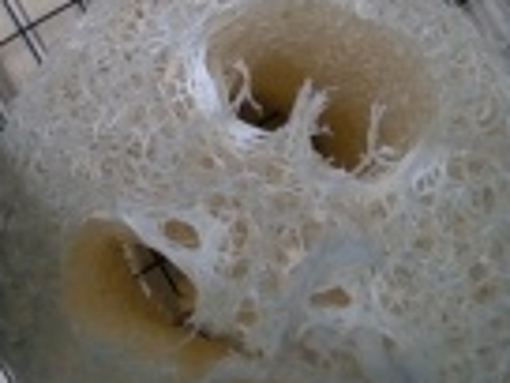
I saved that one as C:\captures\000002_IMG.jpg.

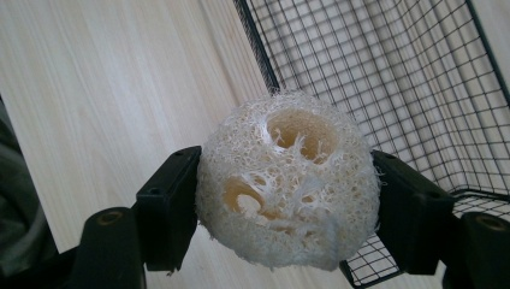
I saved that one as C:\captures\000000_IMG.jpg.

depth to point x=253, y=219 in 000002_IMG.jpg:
76 mm
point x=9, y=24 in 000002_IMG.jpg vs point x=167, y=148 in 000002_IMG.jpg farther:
point x=9, y=24 in 000002_IMG.jpg
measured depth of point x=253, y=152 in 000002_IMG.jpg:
77 mm
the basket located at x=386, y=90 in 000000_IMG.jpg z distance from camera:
252 mm
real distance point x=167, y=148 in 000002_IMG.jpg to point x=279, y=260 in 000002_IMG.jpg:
15 mm
